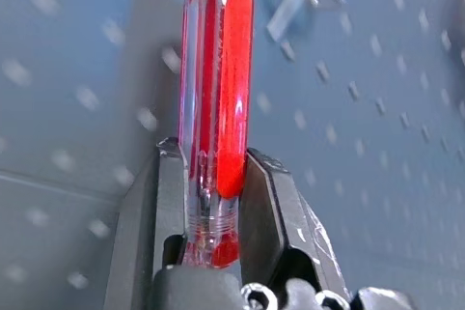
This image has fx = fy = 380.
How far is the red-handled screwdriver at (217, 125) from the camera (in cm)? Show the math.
Real size ≈ 2.0 cm
Opposite edges: (180, 124), (247, 127)
Size in pixels = √((247 − 180)² + (127 − 124)²) = 67 px
Depth = focal length × real size / size in pixels = 380 × 2.0 / 67 = 11.3 cm
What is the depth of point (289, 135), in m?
0.173
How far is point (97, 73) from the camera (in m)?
0.131
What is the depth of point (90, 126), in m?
0.135
